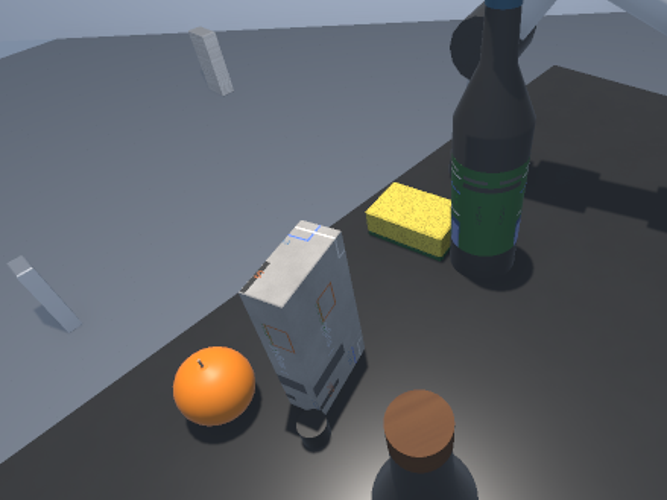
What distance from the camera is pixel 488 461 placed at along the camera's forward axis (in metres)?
0.40

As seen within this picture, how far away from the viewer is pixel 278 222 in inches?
85.36

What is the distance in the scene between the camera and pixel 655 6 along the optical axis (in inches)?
16.59

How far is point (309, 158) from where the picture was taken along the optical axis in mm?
2490

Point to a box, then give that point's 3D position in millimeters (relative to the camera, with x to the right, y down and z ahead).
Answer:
(307, 315), at (-19, 50, 377)

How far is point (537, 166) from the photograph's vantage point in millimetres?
675

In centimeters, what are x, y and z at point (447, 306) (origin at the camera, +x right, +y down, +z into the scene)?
(12.6, 6.2, 52.5)

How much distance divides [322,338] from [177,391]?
0.459ft

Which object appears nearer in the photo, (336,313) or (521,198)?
(336,313)

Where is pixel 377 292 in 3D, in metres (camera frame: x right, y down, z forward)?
(0.052, 0.049, 0.556)

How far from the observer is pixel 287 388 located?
44.8 cm

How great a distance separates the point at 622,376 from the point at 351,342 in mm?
262

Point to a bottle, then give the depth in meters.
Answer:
[491, 142], 0.418 meters

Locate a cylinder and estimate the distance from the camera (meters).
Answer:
(313,429), 0.426 meters

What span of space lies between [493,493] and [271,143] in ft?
7.97

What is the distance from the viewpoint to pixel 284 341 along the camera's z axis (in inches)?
14.91

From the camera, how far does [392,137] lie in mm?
2522

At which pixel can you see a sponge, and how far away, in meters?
(412, 221), 0.576 meters

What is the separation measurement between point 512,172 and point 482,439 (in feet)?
0.81
